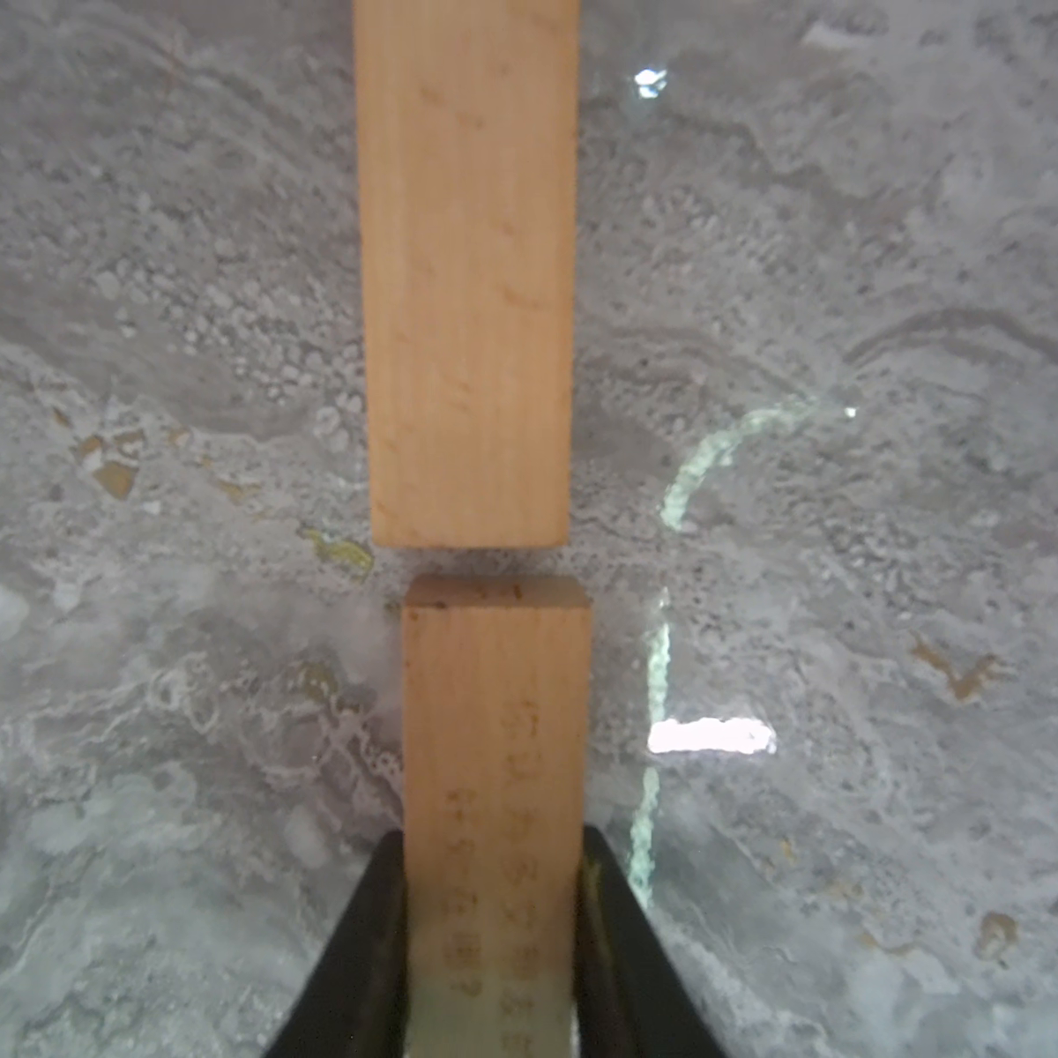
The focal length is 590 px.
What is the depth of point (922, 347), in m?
0.084
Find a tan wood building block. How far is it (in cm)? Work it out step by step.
Position in the image: (495, 637)
Edges: (405, 817), (581, 817)
Size in pixels = 581 - 405 = 176 px
Actual size: about 2.4 cm
Distance from the camera = focal length * actual size / size in pixels = 590 * 2.4 / 176 = 8.0 cm
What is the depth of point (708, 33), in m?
0.076
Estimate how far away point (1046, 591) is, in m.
0.091
